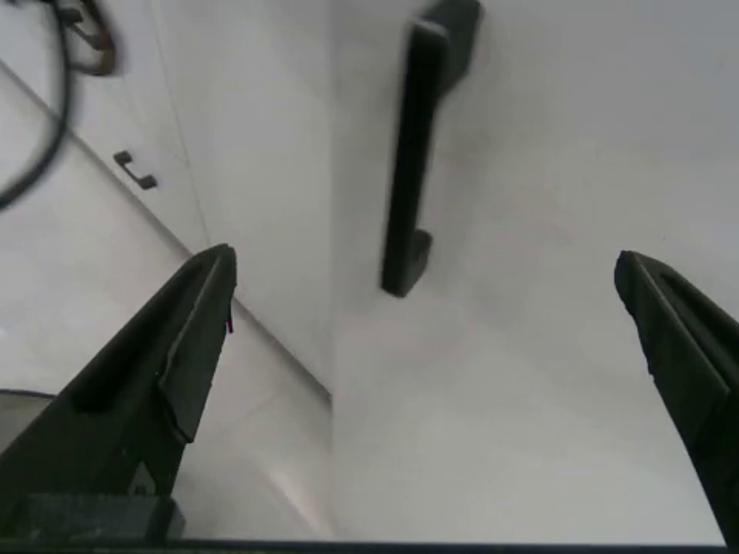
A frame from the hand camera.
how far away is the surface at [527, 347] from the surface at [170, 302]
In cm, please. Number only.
30.0
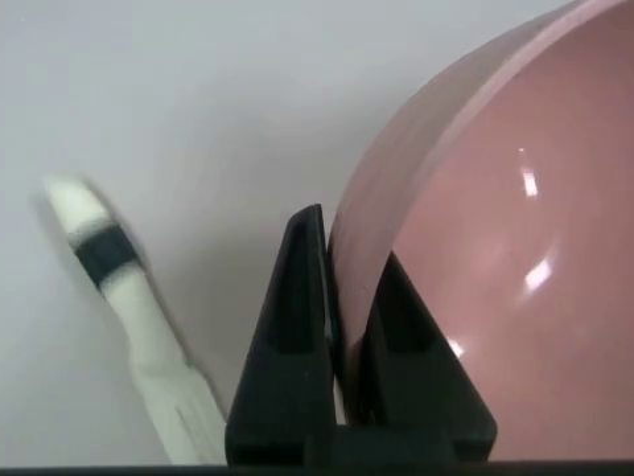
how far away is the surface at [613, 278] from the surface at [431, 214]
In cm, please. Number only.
7.1
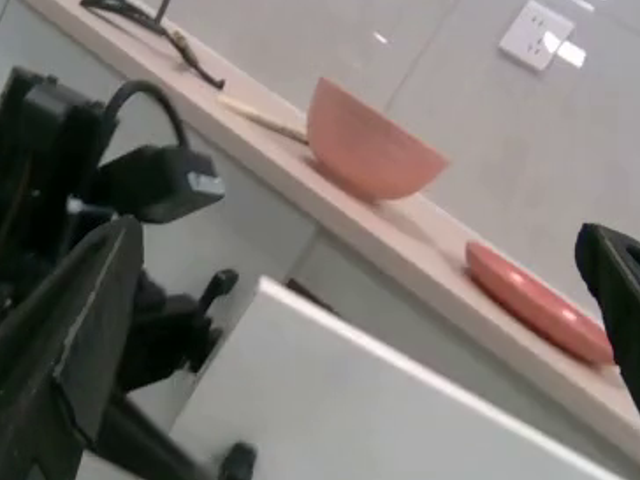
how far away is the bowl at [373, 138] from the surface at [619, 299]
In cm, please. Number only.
40.6
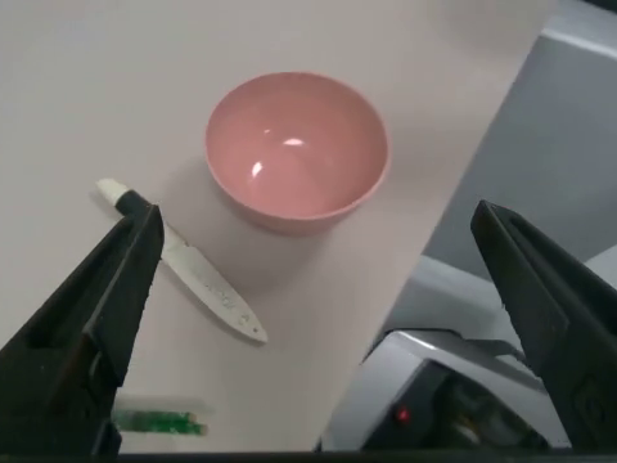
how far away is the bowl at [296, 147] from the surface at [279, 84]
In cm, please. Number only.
6.0
